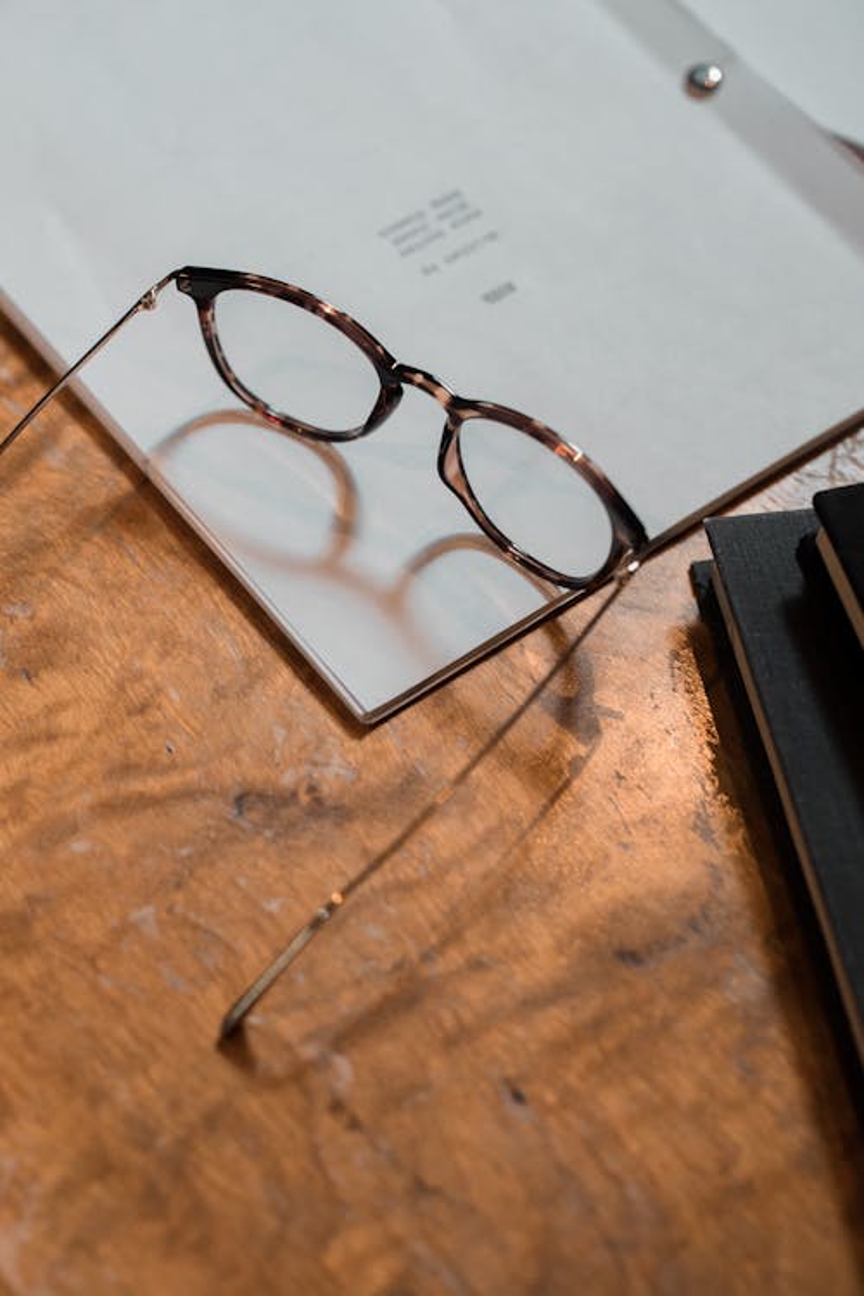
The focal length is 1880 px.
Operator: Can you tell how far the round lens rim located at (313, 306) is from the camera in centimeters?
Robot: 46.0cm
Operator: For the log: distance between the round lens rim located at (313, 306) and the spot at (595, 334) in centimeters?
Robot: 7.7cm
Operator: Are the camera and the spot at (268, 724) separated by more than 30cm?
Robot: yes
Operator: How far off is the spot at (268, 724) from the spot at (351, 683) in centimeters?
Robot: 2.2cm
